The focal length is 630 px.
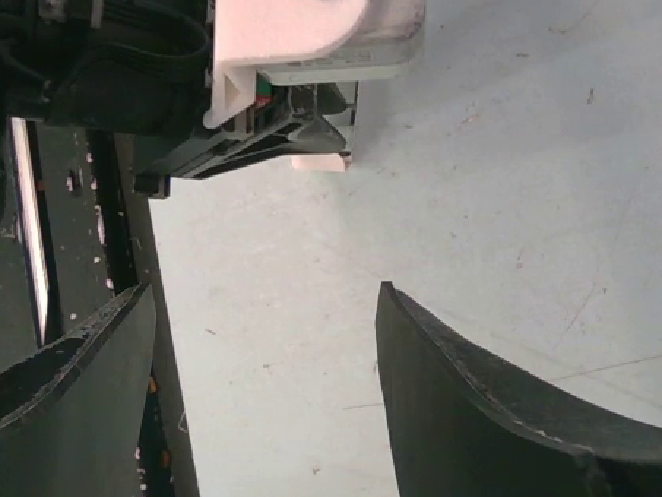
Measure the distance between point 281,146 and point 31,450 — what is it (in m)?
0.22

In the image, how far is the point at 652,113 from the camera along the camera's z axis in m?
0.29

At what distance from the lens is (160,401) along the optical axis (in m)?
0.36

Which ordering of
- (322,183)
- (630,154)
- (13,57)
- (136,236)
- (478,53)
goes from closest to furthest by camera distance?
(13,57) → (630,154) → (478,53) → (322,183) → (136,236)

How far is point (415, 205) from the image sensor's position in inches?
12.70

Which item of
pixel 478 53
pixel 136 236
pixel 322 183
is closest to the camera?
pixel 478 53

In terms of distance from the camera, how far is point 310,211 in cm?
33.9

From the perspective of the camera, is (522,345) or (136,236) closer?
(522,345)

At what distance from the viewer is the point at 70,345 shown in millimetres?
101

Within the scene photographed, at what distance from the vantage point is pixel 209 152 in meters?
0.22

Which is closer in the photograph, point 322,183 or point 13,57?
point 13,57

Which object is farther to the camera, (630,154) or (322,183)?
(322,183)

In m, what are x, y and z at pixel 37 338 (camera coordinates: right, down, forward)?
(-0.185, 0.057, 0.382)

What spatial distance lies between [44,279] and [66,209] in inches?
1.84

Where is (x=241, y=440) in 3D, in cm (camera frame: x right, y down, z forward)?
(-4.9, 10.5, 34.4)

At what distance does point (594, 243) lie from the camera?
0.30 m

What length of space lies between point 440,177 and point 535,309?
0.08m

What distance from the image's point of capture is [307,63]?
0.15 m

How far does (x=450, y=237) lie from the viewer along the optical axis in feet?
1.04

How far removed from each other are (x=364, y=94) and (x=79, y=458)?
27.5cm

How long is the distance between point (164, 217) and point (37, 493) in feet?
1.00

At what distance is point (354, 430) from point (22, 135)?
28.4 centimetres

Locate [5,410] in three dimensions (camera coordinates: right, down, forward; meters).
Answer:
(-0.041, 0.020, 0.075)
